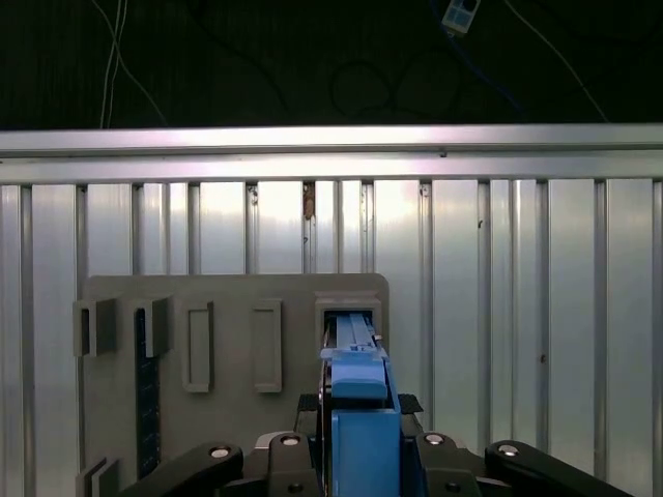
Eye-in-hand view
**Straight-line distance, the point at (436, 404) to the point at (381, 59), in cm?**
104.7 cm

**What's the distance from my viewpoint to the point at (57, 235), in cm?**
28.7 cm

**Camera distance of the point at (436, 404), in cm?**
28.4 cm

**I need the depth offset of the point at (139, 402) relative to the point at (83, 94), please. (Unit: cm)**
-89.1 cm

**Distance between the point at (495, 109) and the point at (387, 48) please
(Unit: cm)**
33.8 cm

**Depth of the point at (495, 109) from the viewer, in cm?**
111.4 cm

